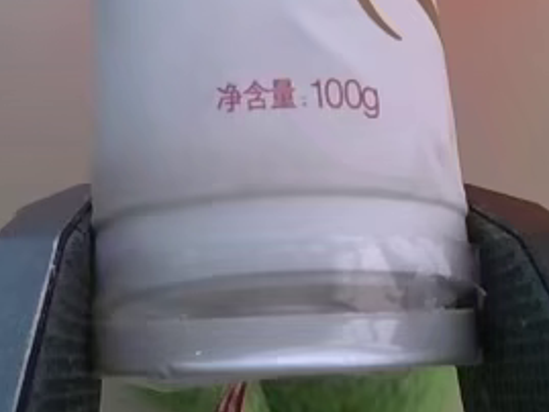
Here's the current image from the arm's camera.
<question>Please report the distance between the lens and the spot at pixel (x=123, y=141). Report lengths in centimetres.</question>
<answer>Close to 8.0 cm.</answer>
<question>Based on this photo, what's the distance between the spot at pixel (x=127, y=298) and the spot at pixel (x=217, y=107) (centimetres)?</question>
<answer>Around 2.0 cm, point to point.</answer>
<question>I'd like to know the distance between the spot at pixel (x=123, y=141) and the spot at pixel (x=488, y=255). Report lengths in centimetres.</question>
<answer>Close to 3.8 cm.</answer>
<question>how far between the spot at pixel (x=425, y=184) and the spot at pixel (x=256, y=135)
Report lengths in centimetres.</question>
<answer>It's about 1.7 cm.</answer>
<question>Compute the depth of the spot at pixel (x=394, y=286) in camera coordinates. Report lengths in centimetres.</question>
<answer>7.3 cm or so.</answer>
